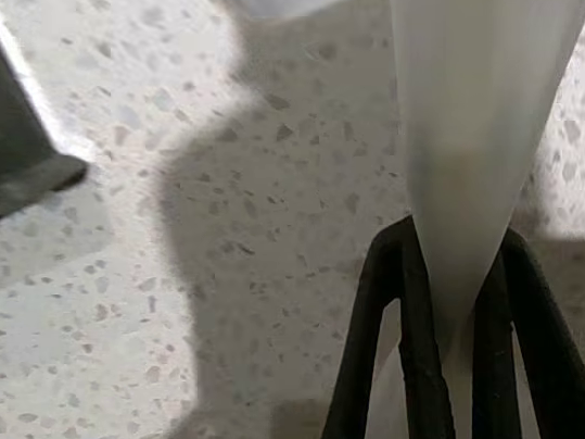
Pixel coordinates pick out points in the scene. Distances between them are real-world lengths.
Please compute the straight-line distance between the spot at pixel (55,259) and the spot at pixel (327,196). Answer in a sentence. It's about 0.071 m.
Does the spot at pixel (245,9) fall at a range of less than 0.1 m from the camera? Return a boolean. false
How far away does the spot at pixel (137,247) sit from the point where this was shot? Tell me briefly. 0.183 m or so.
